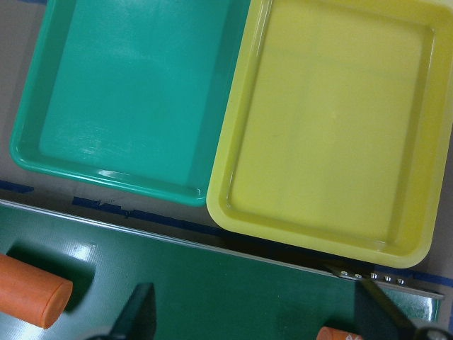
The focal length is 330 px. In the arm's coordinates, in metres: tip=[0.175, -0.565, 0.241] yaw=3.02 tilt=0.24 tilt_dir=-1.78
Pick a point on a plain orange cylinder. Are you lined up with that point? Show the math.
Plain orange cylinder: pixel (35, 295)
Spot straight below the gripper: (237, 249)
Gap right in the picture ≈ -0.187 m
Gap up in the picture ≈ -0.034 m
Picture right, in the arm's axes = (cos(yaw), sin(yaw)) = (cos(3.02), sin(3.02)) = (-0.993, 0.121)
Picture up, in the arm's axes = (-sin(yaw), cos(yaw)) = (-0.121, -0.993)
Move = gap right × picture right + gap up × picture up = -0.187 × (-0.993, 0.121) + (-0.034) × (-0.121, -0.993) = (0.190, 0.011) m
New position = tip + move = (0.175, -0.565) + (0.190, 0.011) = (0.365, -0.554) m
Length of the move = √(0.190² + 0.011²) = 0.190 m
Lined up (within 0.02 m)? 0.190 ≥ 0.02, so no
